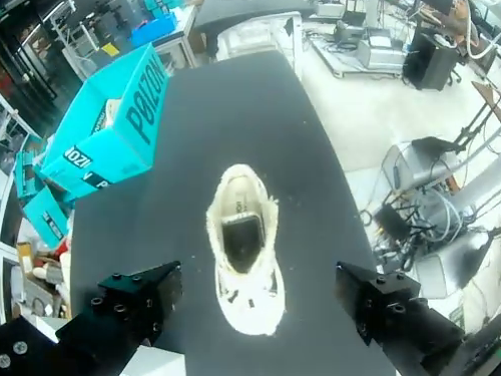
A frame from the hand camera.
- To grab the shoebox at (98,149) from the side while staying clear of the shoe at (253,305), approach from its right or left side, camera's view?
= left
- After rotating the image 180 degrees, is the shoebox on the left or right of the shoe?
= right
